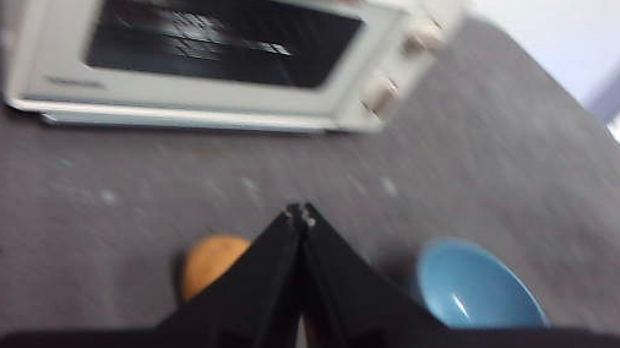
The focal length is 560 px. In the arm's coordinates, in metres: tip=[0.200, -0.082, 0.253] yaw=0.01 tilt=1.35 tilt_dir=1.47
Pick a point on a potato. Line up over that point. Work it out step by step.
Potato: pixel (213, 262)
Spot straight below the gripper: below the picture
Gap right in the picture ≈ 0.028 m
Gap up in the picture ≈ 0.154 m
Picture right, in the arm's axes = (cos(yaw), sin(yaw)) = (cos(0.01), sin(0.01)) = (1.000, 0.010)
Picture up, in the arm's axes = (-sin(yaw), cos(yaw)) = (-0.010, 1.000)
Move = gap right × picture right + gap up × picture up = 0.028 × (1.000, 0.010) + 0.154 × (-0.010, 1.000) = (0.026, 0.154) m
Target = tip + move = (0.200, -0.082) + (0.026, 0.154) = (0.226, 0.072) m
Distance to move = √(0.026² + 0.154²) = 0.156 m
Already lined up (within 0.02 m)? 0.156 ≥ 0.02, so no
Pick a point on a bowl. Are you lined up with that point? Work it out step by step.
Bowl: pixel (474, 283)
Spot straight below the gripper: below the picture
Gap right in the picture ≈ 0.266 m
Gap up in the picture ≈ 0.228 m
Picture right, in the arm's axes = (cos(yaw), sin(yaw)) = (cos(0.01), sin(0.01)) = (1.000, 0.010)
Picture up, in the arm's axes = (-sin(yaw), cos(yaw)) = (-0.010, 1.000)
Move = gap right × picture right + gap up × picture up = 0.266 × (1.000, 0.010) + 0.228 × (-0.010, 1.000) = (0.264, 0.231) m
Target = tip + move = (0.200, -0.082) + (0.264, 0.231) = (0.464, 0.149) m
Distance to move = √(0.264² + 0.231²) = 0.351 m
Lined up (within 0.02 m)? 0.351 ≥ 0.02, so no
